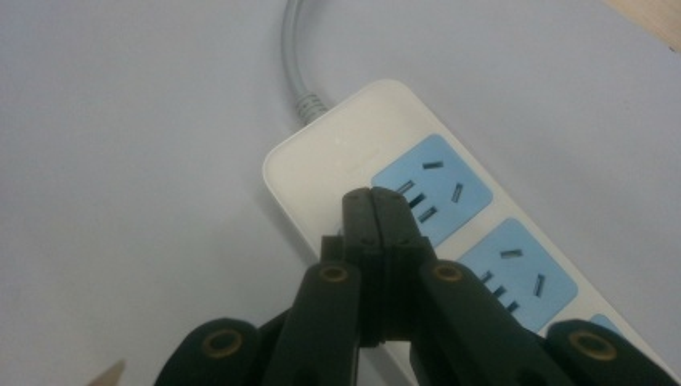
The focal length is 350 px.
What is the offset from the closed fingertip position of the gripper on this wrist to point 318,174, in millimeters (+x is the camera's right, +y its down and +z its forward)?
(-17, -13, 21)

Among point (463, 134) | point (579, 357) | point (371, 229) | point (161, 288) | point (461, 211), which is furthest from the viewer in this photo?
point (463, 134)

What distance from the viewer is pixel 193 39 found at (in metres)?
0.18

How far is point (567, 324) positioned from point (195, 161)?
0.15m

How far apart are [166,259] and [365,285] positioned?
0.11 metres

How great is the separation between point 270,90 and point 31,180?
11.9 centimetres

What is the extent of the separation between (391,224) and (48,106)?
0.19m

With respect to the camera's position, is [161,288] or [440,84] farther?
[440,84]

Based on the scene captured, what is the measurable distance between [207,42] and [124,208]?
0.09m

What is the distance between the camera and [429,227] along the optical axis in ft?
0.42

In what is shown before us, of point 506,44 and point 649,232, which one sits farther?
point 506,44

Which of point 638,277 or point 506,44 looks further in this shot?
point 506,44

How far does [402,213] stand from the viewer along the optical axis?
0.09 metres

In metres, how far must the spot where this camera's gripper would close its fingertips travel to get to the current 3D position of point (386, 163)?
0.03

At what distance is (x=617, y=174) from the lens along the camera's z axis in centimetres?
16.6

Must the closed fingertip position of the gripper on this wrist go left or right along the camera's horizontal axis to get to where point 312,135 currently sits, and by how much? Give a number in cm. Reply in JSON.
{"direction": "left", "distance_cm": 2.0}

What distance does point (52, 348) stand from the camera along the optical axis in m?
0.14

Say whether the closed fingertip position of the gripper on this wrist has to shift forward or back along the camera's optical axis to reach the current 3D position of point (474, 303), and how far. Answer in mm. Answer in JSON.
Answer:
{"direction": "back", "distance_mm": 50}

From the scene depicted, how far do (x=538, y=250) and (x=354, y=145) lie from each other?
0.08 m

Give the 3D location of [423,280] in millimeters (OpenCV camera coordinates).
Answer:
(17, 17, 69)

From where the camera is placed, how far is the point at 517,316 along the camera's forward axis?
0.390ft

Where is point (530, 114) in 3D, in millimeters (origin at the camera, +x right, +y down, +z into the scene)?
(96, -39, 174)

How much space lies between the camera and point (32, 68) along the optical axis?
17.8cm

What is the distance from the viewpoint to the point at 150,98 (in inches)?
6.85

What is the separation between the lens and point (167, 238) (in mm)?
155

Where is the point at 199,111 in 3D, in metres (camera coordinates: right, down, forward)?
(-0.069, -0.040, 0.172)

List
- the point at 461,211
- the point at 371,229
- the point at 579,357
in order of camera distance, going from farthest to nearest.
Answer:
1. the point at 461,211
2. the point at 371,229
3. the point at 579,357
